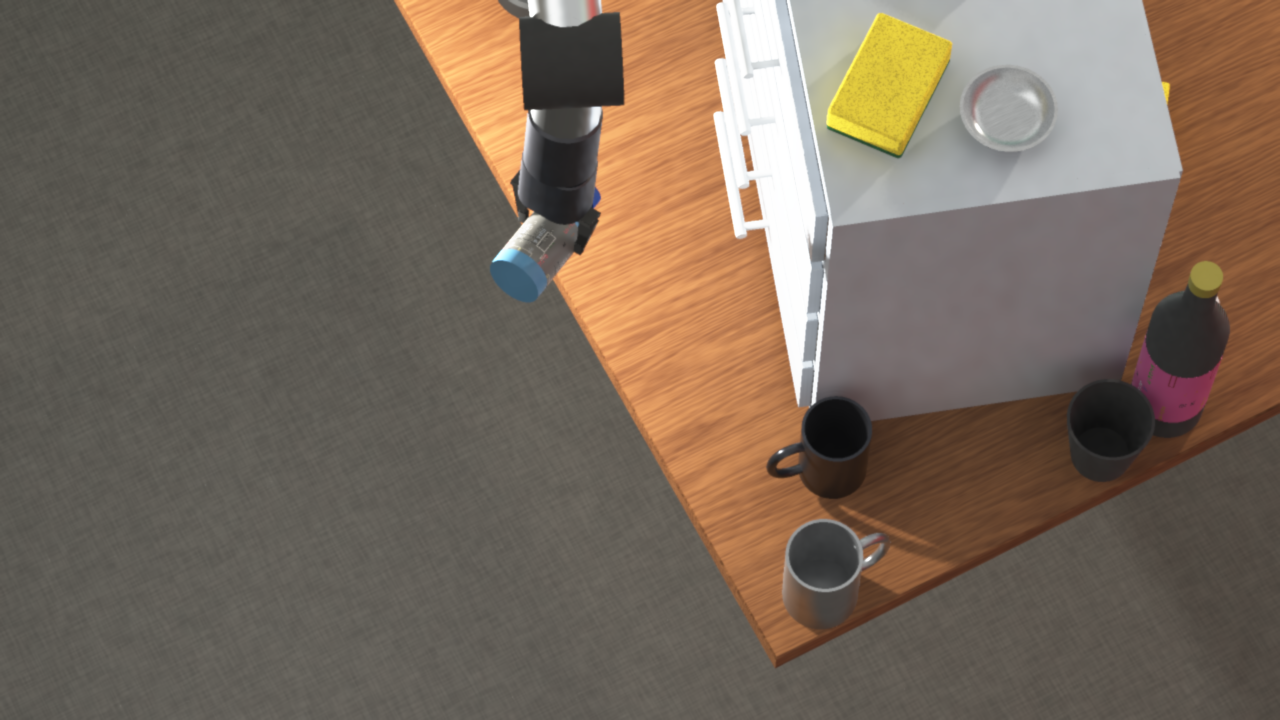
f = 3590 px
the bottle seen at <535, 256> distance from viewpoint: 3.23 m
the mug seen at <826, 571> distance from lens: 3.52 m
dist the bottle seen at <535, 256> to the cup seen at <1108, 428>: 0.68 m
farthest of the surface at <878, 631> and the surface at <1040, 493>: the surface at <878, 631>
